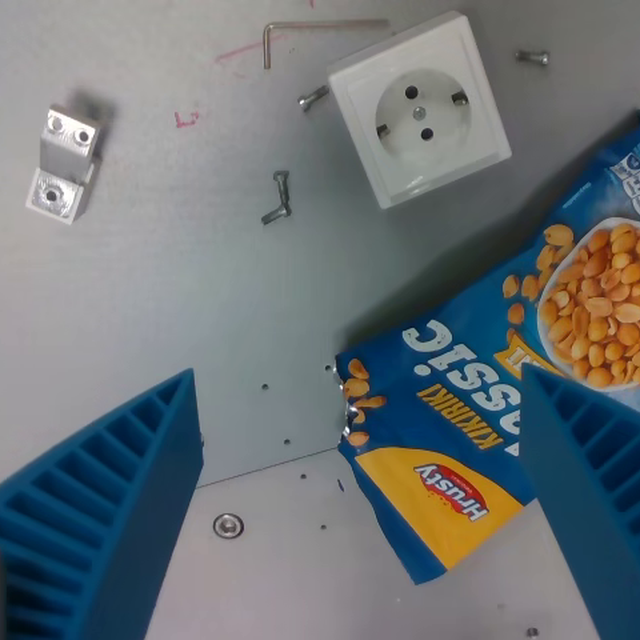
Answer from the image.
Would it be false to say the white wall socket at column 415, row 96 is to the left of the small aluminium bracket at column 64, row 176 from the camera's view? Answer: Yes.
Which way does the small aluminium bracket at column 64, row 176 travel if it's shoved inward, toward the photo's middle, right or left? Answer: Right.
